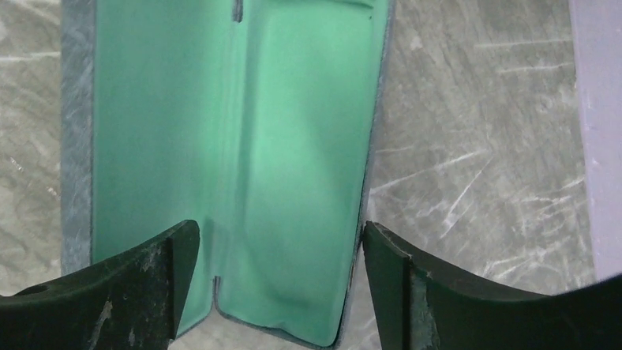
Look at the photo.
Operator: How far should you strafe to line up with the case seen at <237, 82>?
Robot: Left by 2.1 centimeters
Operator: How far ahead of your fingertips is the case seen at <237, 82>, counting only the way the gripper faces?
Robot: 5.8 centimeters
